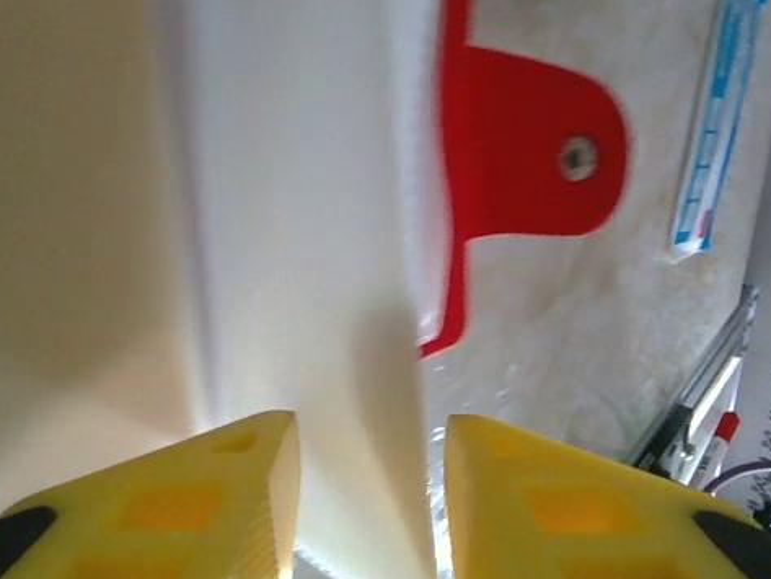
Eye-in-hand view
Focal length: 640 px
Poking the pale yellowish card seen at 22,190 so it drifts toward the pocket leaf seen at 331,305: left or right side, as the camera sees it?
left
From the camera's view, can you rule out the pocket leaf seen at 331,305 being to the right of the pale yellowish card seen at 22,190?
no
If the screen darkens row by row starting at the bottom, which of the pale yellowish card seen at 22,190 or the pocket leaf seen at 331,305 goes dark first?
the pocket leaf
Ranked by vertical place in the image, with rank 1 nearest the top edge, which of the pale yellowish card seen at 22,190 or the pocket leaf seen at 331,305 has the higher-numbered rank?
the pocket leaf
